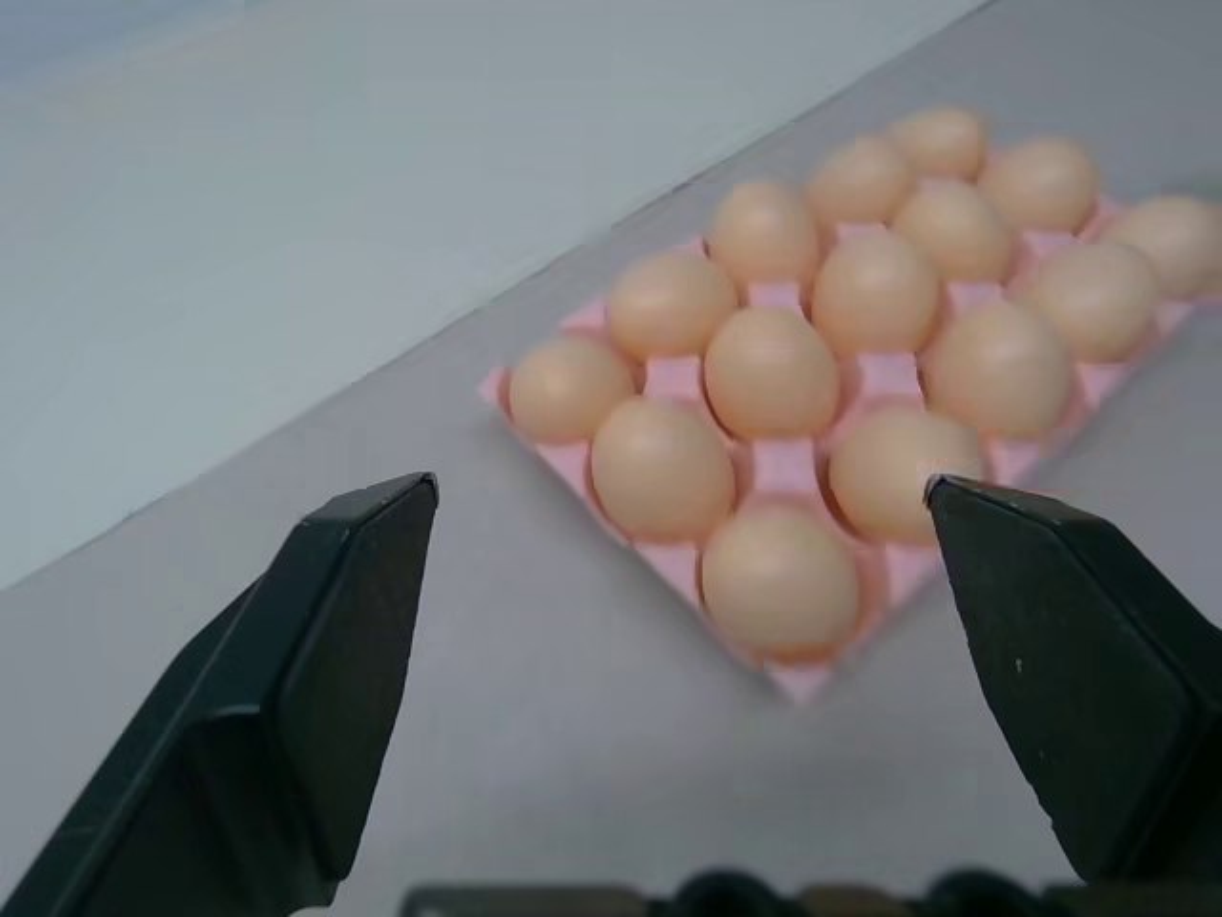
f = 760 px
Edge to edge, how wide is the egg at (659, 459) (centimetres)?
3.8 centimetres
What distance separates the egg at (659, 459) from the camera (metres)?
0.196 metres
